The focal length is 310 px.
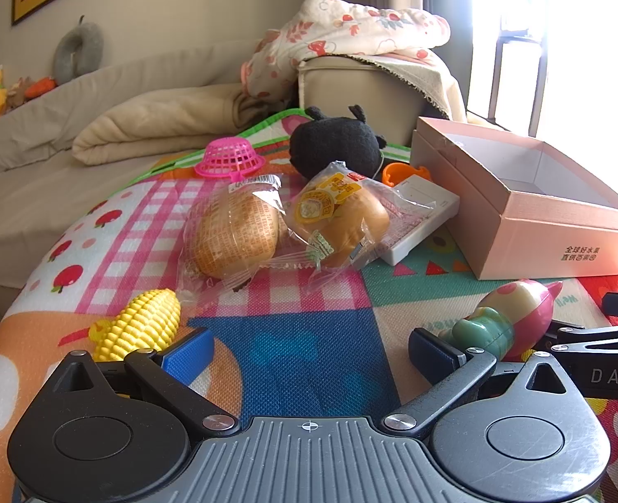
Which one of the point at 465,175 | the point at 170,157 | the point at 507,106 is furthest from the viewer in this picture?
the point at 507,106

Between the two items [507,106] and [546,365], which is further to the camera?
[507,106]

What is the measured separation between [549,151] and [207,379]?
0.44m

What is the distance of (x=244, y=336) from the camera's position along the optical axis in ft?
0.52

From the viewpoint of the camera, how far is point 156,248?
0.22m

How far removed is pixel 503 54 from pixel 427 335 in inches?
134.23

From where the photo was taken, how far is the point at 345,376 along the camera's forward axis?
0.14 m

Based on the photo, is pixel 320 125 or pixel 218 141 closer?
pixel 320 125

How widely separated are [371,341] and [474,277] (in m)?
0.10

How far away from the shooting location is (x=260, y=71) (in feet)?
1.58

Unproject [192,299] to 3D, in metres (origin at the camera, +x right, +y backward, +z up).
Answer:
(-0.072, -0.177, -0.029)

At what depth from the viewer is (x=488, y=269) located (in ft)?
0.60

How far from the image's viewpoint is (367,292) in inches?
7.27

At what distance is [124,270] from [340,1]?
22.08 inches

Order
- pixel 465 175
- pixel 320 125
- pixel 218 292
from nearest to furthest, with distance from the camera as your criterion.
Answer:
1. pixel 218 292
2. pixel 465 175
3. pixel 320 125

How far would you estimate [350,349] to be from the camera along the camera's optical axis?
5.94 inches

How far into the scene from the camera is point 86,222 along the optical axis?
10.17 inches

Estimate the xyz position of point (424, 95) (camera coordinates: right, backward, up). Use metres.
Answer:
(0.158, -0.362, 0.214)

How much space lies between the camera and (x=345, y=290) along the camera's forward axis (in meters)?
0.19

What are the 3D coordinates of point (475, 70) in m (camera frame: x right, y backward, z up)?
(1.885, -2.679, 2.066)

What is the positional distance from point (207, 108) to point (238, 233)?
1.663 ft

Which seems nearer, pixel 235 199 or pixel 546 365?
pixel 546 365

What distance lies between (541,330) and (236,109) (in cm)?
61.2
